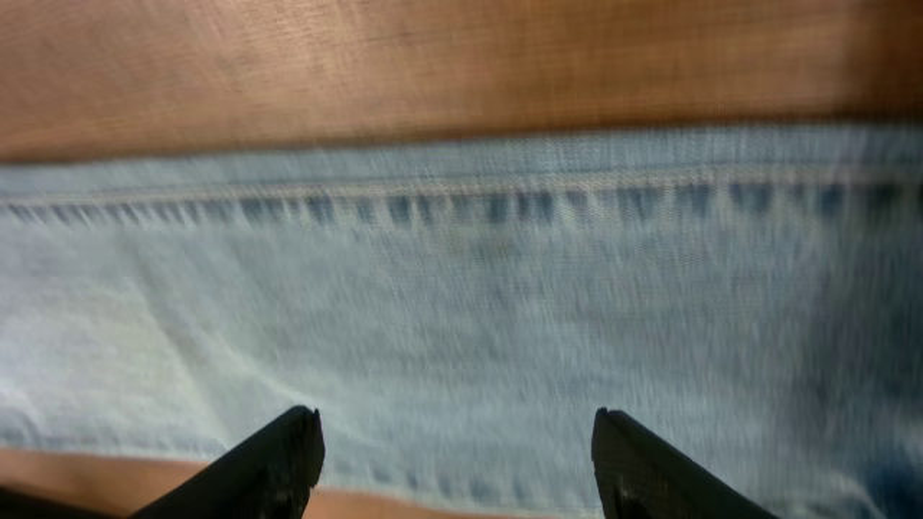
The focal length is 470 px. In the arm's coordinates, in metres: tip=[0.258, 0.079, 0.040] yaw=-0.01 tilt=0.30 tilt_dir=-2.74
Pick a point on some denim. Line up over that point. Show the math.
Denim: at (453, 290)
Where the gripper would land: (505, 288)
Gap right in the picture ≈ -0.016 m
Gap up in the picture ≈ -0.004 m
Picture right, in the arm's axes = (cos(yaw), sin(yaw)) = (cos(-0.01), sin(-0.01)) = (1.000, -0.010)
Picture up, in the arm's axes = (-sin(yaw), cos(yaw)) = (0.010, 1.000)
Move = gap right × picture right + gap up × picture up = -0.016 × (1.000, -0.010) + (-0.004) × (0.010, 1.000) = (-0.016, -0.004) m
Target = tip + move = (0.258, 0.079) + (-0.016, -0.004) = (0.242, 0.075) m
Distance to move = √((-0.016)² + (-0.004)²) = 0.016 m
Lined up to begin with (within 0.02 m)? 0.016 < 0.02, so yes
